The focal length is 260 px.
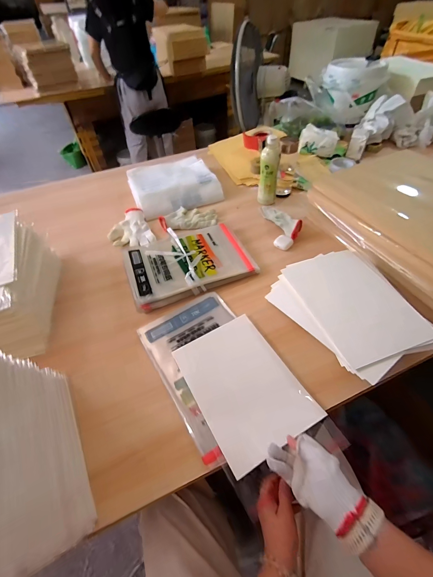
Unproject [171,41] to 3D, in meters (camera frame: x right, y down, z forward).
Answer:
(-0.324, -1.787, 1.908)

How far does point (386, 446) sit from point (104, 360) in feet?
2.895

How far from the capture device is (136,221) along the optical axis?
2.852 ft

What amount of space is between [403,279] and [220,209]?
0.595 meters

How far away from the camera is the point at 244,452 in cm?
45.0

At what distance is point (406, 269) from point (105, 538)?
1.347 metres

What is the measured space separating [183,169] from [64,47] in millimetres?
1676

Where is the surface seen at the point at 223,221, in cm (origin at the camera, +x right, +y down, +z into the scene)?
(2.5, -22.7, 89.5)

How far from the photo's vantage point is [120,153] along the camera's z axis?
8.122 ft

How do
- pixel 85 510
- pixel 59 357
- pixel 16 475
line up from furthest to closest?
pixel 59 357 > pixel 85 510 > pixel 16 475

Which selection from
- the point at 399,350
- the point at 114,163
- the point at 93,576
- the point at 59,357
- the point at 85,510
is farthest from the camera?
the point at 114,163

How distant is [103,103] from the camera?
2179 millimetres

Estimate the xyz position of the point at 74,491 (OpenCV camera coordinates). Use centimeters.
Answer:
(-21.1, 30.0, 39.0)

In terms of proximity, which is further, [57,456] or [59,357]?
[59,357]

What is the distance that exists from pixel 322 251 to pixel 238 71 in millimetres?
950

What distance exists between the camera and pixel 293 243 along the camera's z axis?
2.539 ft

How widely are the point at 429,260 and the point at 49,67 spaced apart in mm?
2503

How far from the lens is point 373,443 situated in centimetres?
83.8

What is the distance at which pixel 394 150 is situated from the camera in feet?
3.717

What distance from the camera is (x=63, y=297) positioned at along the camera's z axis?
26.29 inches

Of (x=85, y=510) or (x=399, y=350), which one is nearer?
(x=85, y=510)

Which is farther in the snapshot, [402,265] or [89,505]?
[402,265]

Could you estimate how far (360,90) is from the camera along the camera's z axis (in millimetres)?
1129
